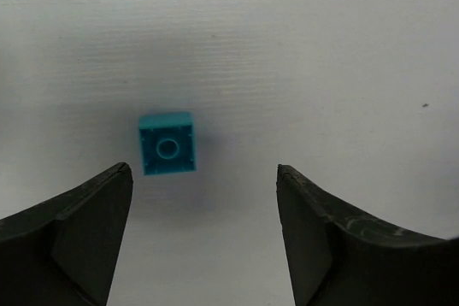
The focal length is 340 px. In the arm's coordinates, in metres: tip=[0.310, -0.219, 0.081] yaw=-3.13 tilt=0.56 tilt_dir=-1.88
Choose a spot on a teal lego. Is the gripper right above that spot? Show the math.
Teal lego: at (168, 144)
Where the gripper would land: (189, 132)
Offset right in the picture ~ -0.012 m
Offset up in the picture ~ -0.009 m
Picture right, in the arm's axes = (cos(yaw), sin(yaw)) = (cos(-3.13), sin(-3.13)) = (-1.000, -0.012)
Picture up, in the arm's axes = (-sin(yaw), cos(yaw)) = (0.012, -1.000)
Move = offset right * picture right + offset up * picture up = -0.012 * (-1.000, -0.012) + (-0.009) * (0.012, -1.000) = (0.012, 0.009) m
New position = tip + move = (0.310, -0.219) + (0.012, 0.009) = (0.322, -0.210) m
Distance to move = sqrt(0.012**2 + 0.009**2) = 0.015 m
Lined up (within 0.02 m)? 0.015 < 0.02, so yes
